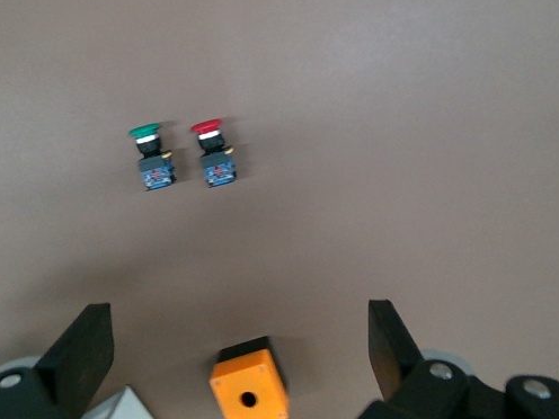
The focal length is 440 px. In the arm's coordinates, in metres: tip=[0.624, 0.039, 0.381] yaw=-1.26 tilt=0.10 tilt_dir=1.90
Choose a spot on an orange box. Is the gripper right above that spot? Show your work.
Orange box: pixel (251, 384)
Where the gripper would land: (290, 161)
Offset right in the picture ≈ -0.045 m
Offset up in the picture ≈ -0.263 m
Picture right, in the arm's axes = (cos(yaw), sin(yaw)) = (cos(-1.26), sin(-1.26)) = (0.306, -0.952)
Picture up, in the arm's axes = (-sin(yaw), cos(yaw)) = (0.952, 0.306)
Move = offset right × picture right + offset up × picture up = -0.045 × (0.306, -0.952) + (-0.263) × (0.952, 0.306) = (-0.264, -0.038) m
Target = tip + move = (0.624, 0.039) + (-0.264, -0.038) = (0.360, 0.001) m
Distance to move = √((-0.264)² + (-0.038)²) = 0.267 m
Lined up (within 0.02 m)? 0.267 ≥ 0.02, so no
